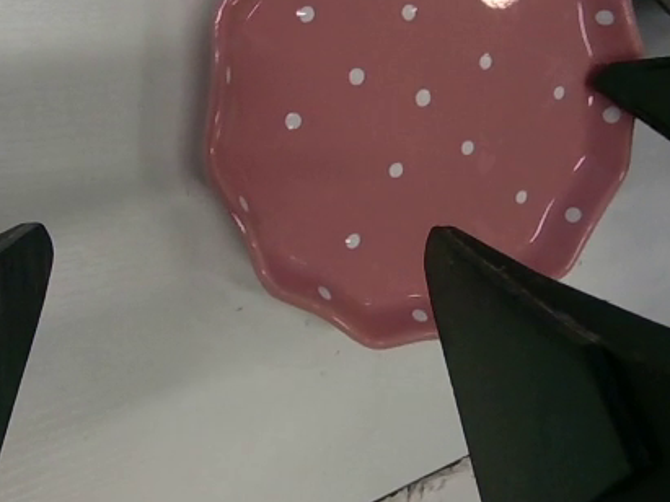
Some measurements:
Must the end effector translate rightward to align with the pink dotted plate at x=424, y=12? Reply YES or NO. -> YES
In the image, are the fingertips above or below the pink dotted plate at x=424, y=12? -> below
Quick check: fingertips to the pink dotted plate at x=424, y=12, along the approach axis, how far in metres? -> 0.124 meters
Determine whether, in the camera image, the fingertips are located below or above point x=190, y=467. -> above
